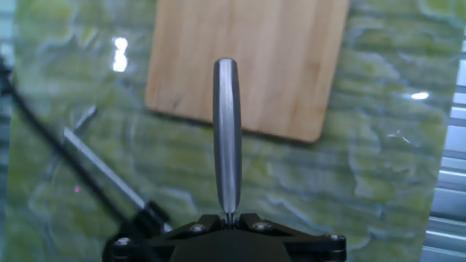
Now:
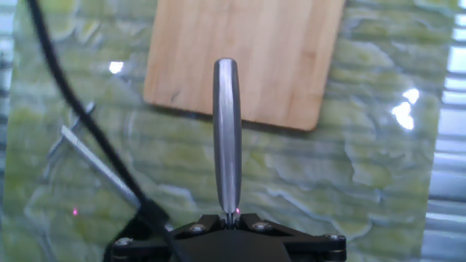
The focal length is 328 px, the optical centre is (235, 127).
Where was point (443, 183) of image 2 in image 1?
[446, 201]
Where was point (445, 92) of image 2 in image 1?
[453, 107]
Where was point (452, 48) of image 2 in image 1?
[461, 61]
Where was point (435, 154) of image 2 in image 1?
[440, 171]
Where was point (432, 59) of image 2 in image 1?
[441, 72]
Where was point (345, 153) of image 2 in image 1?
[348, 166]
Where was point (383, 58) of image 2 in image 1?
[388, 69]
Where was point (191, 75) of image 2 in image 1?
[193, 82]
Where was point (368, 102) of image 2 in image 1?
[373, 114]
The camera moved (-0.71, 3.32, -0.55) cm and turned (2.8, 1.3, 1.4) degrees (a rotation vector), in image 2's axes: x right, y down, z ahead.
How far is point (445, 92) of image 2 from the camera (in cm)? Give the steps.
Match in image 1: (453, 107)
Lens distortion: small
Without the rotation = (453, 107) rotated by (-2.8, -1.3, -1.4) degrees = (442, 118)
Disparity in y = 118 - 92 = 26 px
Pixels from centre = 118 - 127 = -9 px
Depth = (focal length * move down - pixels from centre * move ahead) / disparity = (328 * 3.32 - (-9) * (-0.55)) / 26 = (1088.96 - 4.95) / 26 = 1084.01 / 26 = 41.7 cm
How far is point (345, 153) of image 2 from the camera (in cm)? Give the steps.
Match in image 1: (348, 166)
Lens distortion: small
Without the rotation = (348, 166) rotated by (-2.8, -1.3, -1.4) degrees = (342, 179)
Disparity in y = 179 - 153 = 26 px
Pixels from centre = 179 - 127 = 52 px
Depth = (focal length * move down - pixels from centre * move ahead) / disparity = (328 * 3.32 - 52 * (-0.55)) / 26 = (1088.96 - (-28.6)) / 26 = 1117.56 / 26 = 43.0 cm
